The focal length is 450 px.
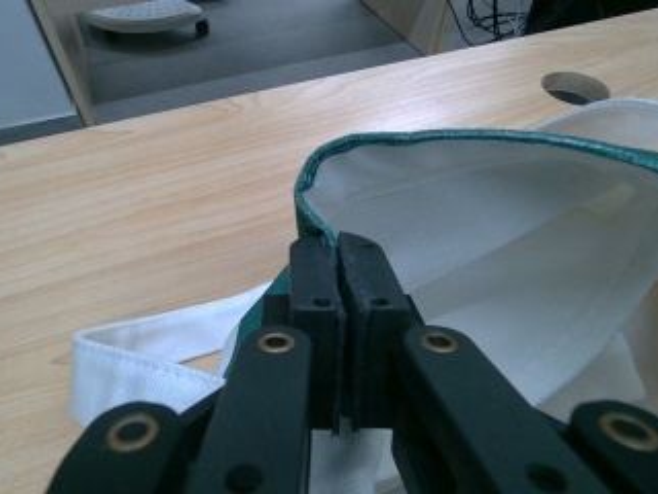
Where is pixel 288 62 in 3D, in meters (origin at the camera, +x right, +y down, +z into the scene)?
(-0.143, -0.644, 1.552)

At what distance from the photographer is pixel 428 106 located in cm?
34.4

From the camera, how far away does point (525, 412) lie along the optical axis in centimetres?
5.8

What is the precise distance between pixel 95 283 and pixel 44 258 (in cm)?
3.7

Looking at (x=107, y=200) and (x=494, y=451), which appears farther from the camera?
(x=107, y=200)

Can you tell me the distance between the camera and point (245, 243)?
0.806 feet

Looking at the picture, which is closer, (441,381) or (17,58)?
(441,381)

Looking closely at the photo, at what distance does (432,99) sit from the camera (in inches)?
13.74

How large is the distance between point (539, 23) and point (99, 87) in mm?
1348

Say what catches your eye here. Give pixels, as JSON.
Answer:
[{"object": "white strap", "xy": [149, 361]}]

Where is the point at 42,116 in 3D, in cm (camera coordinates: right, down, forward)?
(-80.1, -36.6, 116.9)

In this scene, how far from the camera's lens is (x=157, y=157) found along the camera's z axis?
0.289m

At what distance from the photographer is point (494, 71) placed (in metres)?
0.381

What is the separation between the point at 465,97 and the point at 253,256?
8.61 inches

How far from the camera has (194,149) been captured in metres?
0.296

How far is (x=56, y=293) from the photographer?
0.216 m

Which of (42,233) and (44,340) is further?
(42,233)

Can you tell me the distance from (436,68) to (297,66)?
1.264 metres
